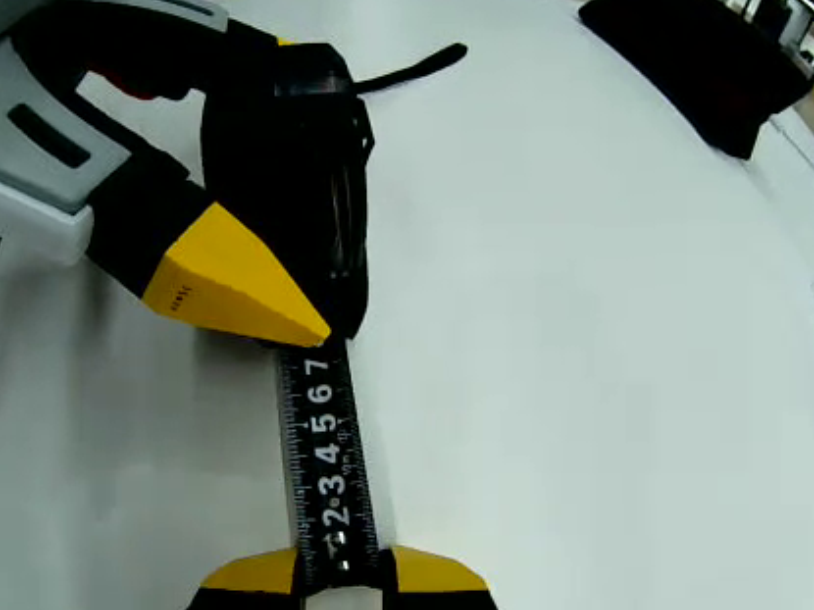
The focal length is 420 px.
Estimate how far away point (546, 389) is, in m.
0.142
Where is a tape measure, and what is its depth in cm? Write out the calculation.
Location: (326, 471)
Edge pixels: (288, 471), (364, 462)
Size in the image = sqrt((364 - 288)^2 + (471 - 462)^2) = 77 px
True size ≈ 2.2 cm
Distance from the camera = focal length * true size / size in the image = 420 * 2.2 / 77 = 12.0 cm
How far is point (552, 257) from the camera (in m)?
0.162
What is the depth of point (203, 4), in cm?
12.1
